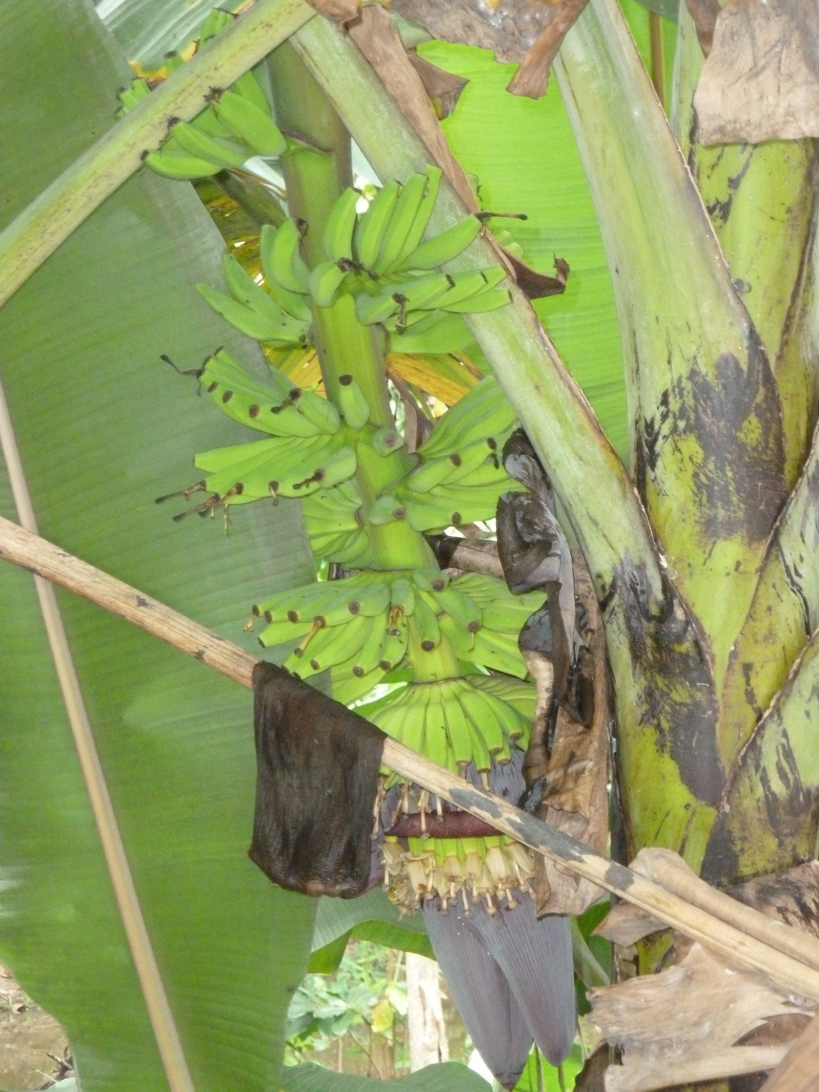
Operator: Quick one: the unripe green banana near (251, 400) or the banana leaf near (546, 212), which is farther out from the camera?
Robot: The banana leaf
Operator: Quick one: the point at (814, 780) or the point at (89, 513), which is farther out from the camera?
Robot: The point at (89, 513)
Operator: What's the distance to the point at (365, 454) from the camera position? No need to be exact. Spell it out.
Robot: One thousand sixty-eight millimetres
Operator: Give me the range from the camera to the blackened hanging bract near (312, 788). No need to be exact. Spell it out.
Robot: One thousand eighteen millimetres
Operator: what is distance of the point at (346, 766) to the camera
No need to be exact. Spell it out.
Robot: Nine hundred ninety-one millimetres
